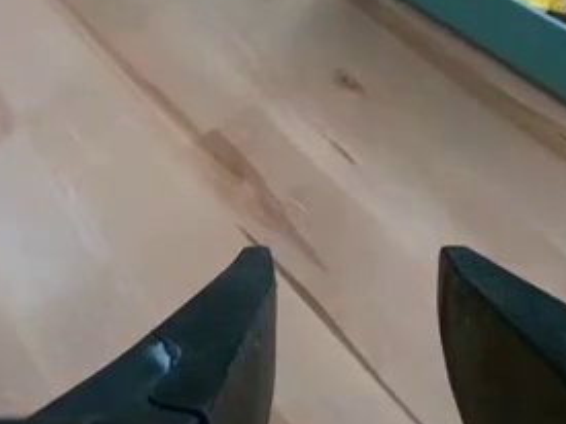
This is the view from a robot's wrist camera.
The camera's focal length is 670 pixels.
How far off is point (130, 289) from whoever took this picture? around 10.6 inches
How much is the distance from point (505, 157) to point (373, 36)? around 3.6 inches
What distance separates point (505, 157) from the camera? around 10.9 inches
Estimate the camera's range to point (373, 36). around 12.6 inches
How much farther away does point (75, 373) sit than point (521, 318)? around 6.9 inches
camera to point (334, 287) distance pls around 10.2 inches
